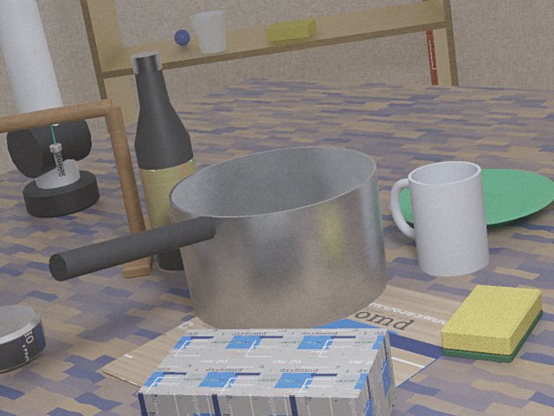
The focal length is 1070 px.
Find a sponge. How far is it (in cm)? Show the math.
Position in the image: (492, 323)
Edge pixels: (448, 320), (534, 326)
Size in the image = sqrt((534 - 448)^2 + (326 - 320)^2) = 86 px
Real size ≈ 7.4 cm
Depth = focal length * real size / size in the image = 1070 * 7.4 / 86 = 92.1 cm
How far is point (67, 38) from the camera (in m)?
3.246
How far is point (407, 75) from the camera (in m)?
3.260
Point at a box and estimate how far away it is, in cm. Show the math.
Position in the image: (273, 373)
Edge pixels: (153, 372), (393, 372)
Size in the image = 393 - 153 = 240 px
Real size ≈ 18.0 cm
Depth = focal length * real size / size in the image = 1070 * 18.0 / 240 = 80.2 cm
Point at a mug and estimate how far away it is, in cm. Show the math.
Position in the image: (445, 217)
Edge pixels: (433, 163), (443, 276)
Size in the image = sqrt((443 - 433)^2 + (276 - 163)^2) = 113 px
Real size ≈ 11.4 cm
Depth = focal length * real size / size in the image = 1070 * 11.4 / 113 = 107.9 cm
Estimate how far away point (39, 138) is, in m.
1.362
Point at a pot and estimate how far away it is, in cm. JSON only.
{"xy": [267, 250], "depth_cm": 93.9}
